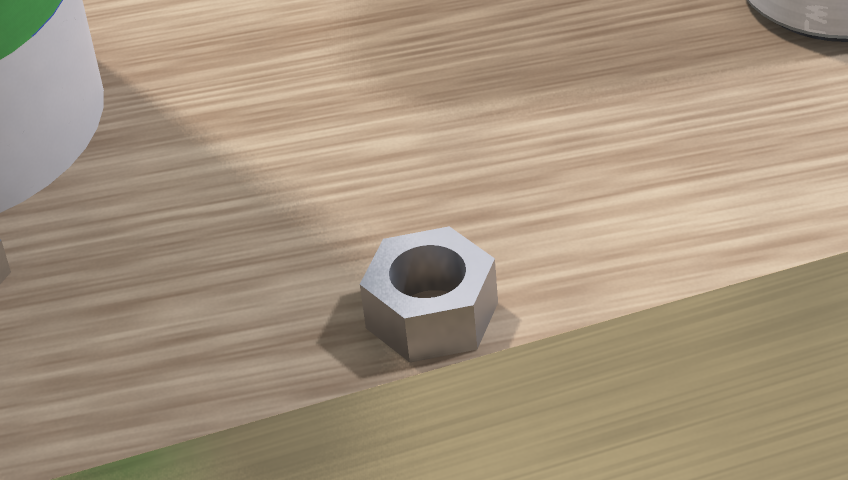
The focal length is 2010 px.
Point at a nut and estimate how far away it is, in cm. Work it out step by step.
Location: (423, 272)
Opposite edges: (363, 306), (496, 281)
Apparent span = √((496 − 363)² + (306 − 281)²) = 135 px
Physical span ≈ 2.9 cm
Distance = focal length × physical span / apparent span = 2010 × 2.9 / 135 = 43.2 cm
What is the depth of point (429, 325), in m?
0.423
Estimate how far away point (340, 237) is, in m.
0.461
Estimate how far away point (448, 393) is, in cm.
40.6
